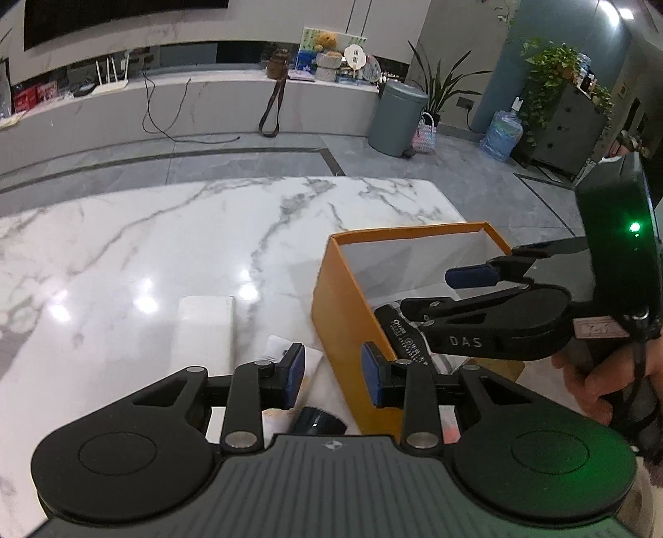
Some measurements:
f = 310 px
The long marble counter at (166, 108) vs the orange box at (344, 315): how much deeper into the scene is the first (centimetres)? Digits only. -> 95.6
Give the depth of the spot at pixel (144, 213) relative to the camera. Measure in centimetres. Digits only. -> 39.8
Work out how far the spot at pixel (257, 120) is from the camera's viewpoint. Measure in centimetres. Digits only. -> 146.2
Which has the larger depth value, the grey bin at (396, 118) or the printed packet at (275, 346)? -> grey bin
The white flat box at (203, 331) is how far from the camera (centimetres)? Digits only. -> 26.8
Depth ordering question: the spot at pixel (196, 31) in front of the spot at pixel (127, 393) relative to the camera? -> nope
